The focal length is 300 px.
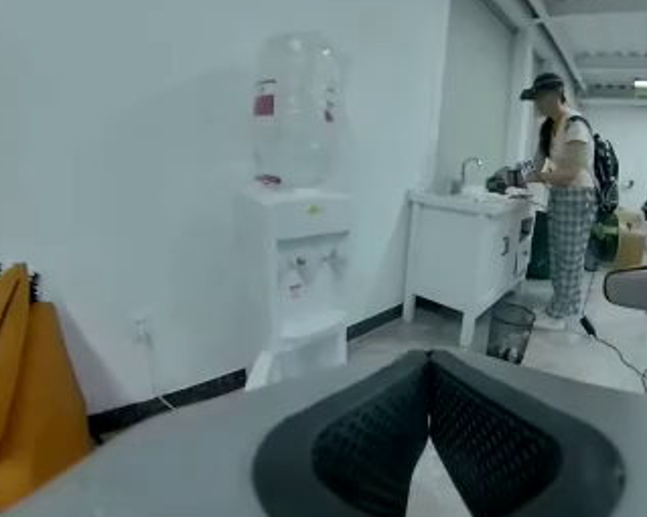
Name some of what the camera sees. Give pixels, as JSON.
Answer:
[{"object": "clear bottle", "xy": [291, 102]}]

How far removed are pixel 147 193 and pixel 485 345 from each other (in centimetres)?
166.7

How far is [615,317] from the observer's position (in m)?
1.53

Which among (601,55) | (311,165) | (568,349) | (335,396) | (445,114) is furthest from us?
(601,55)

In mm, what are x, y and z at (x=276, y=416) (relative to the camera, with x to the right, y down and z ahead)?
(-13, 41, 81)

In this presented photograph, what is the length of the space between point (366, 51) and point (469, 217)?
973 millimetres

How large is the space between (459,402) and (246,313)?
124.0cm

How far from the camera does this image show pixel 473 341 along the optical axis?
155.6cm

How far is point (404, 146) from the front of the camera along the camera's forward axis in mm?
1533

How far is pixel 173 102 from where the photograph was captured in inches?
35.94

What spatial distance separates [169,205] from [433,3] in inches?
68.94

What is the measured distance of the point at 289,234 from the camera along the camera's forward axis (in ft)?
2.81

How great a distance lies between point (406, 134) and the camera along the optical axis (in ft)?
4.99

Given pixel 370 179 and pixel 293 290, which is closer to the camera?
pixel 293 290

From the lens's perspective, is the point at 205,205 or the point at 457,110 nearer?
the point at 205,205

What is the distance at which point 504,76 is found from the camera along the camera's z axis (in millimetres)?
2300

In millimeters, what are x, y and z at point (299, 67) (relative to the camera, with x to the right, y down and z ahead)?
(-97, -535, 796)

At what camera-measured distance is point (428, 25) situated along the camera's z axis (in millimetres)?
1377
